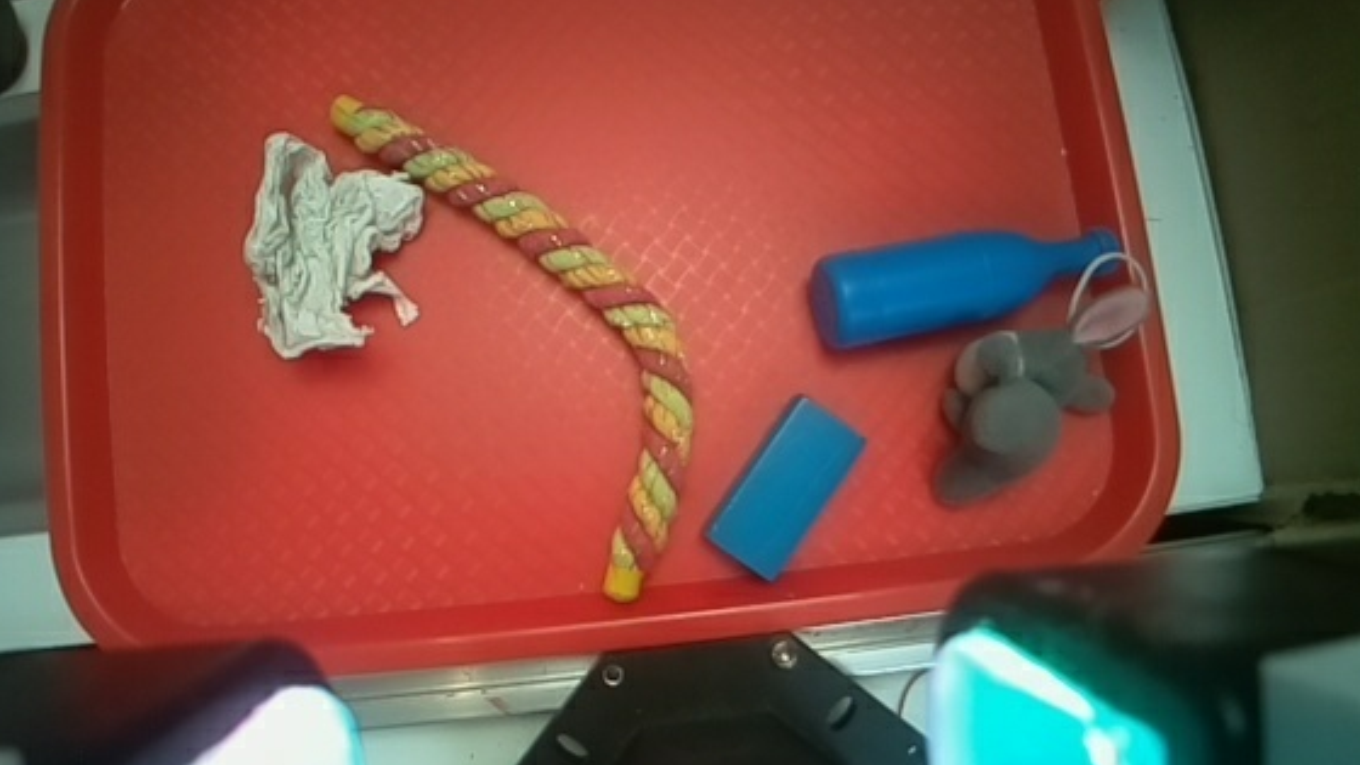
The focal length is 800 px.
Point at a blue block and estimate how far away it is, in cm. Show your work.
Pixel: (780, 486)
Edges: (736, 562), (833, 417)
Size in the image = √((833 - 736)² + (562 - 417)²) = 174 px
Real size ≈ 6.1 cm
Distance from the camera = focal length · real size / size in the image = 800 · 6.1 / 174 = 28.0 cm
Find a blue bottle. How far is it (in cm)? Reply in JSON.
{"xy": [960, 282], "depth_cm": 27.5}
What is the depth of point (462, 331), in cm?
29.3
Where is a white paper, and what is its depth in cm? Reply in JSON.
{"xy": [326, 246], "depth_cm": 27.5}
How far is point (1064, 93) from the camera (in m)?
0.302
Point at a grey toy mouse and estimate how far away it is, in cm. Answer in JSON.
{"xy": [1021, 411], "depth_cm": 26.7}
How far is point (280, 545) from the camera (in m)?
0.287
